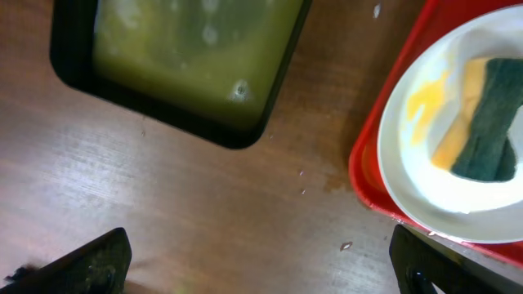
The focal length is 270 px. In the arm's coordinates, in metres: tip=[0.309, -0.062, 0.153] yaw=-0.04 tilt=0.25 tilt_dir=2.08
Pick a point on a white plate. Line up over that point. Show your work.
White plate: at (471, 211)
Going straight down, the gripper lands at: (284, 141)
Gap right in the picture ≈ 0.174 m
Gap up in the picture ≈ -0.058 m
Picture right, in the arm's axes = (cos(yaw), sin(yaw)) = (cos(-0.04), sin(-0.04)) = (0.999, -0.040)
Picture up, in the arm's axes = (-sin(yaw), cos(yaw)) = (0.040, 0.999)
Move = gap right × picture right + gap up × picture up = 0.174 × (0.999, -0.040) + (-0.058) × (0.040, 0.999) = (0.172, -0.065) m
Goal = tip + move = (0.309, -0.062) + (0.172, -0.065) = (0.481, -0.127) m
Distance to move = √(0.172² + (-0.065)²) = 0.184 m
Lined up to begin with (within 0.02 m)? 0.184 ≥ 0.02, so no
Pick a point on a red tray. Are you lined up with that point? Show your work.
Red tray: at (445, 13)
Going straight down, the gripper lands at: (284, 141)
Gap right in the picture ≈ 0.124 m
Gap up in the picture ≈ 0.109 m
Picture right, in the arm's axes = (cos(yaw), sin(yaw)) = (cos(-0.04), sin(-0.04)) = (0.999, -0.040)
Picture up, in the arm's axes = (-sin(yaw), cos(yaw)) = (0.040, 0.999)
Move = gap right × picture right + gap up × picture up = 0.124 × (0.999, -0.040) + 0.109 × (0.040, 0.999) = (0.128, 0.104) m
Goal = tip + move = (0.309, -0.062) + (0.128, 0.104) = (0.437, 0.042) m
Distance to move = √(0.128² + 0.104²) = 0.165 m
Lined up (within 0.02 m)? 0.165 ≥ 0.02, so no
